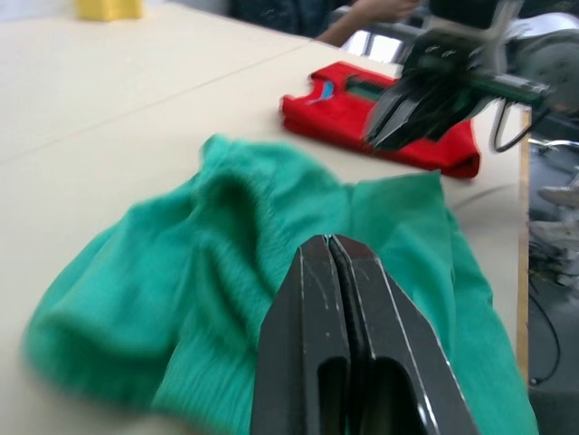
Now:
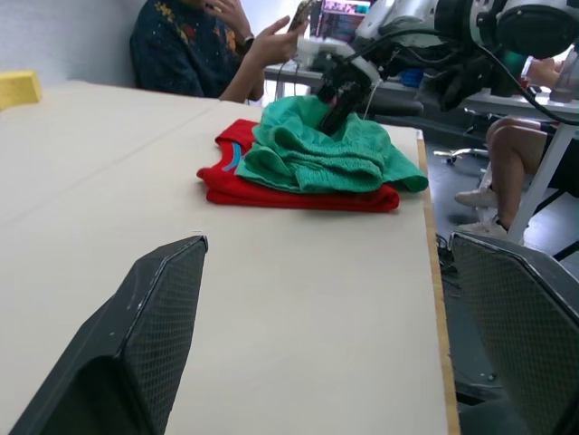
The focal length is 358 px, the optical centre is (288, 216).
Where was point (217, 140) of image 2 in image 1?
[312, 76]
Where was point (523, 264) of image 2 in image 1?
on the gripper
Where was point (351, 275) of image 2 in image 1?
hidden
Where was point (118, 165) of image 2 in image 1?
[211, 86]
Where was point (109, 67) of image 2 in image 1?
out of view
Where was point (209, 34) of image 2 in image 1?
out of view
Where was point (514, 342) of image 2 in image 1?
on the gripper
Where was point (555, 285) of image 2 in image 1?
on the gripper
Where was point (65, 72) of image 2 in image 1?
out of view
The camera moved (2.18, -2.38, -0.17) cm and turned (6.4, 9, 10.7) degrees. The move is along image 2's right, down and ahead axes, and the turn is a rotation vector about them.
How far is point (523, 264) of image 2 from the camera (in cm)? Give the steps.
In image 1: it moves with the camera, so can't triangulate
Depth ≈ 7.2 cm
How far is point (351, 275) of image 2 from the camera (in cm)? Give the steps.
In image 1: hidden, so can't triangulate
Depth ≈ 29.7 cm
